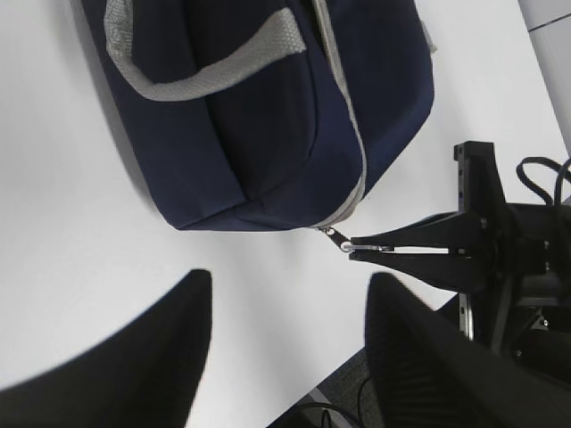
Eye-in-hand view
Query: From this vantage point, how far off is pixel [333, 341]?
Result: Approx. 450 mm
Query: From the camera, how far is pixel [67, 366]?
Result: Approx. 69 mm
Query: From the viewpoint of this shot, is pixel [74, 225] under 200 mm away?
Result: No
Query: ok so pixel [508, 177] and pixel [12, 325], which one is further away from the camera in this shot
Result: Pixel [508, 177]
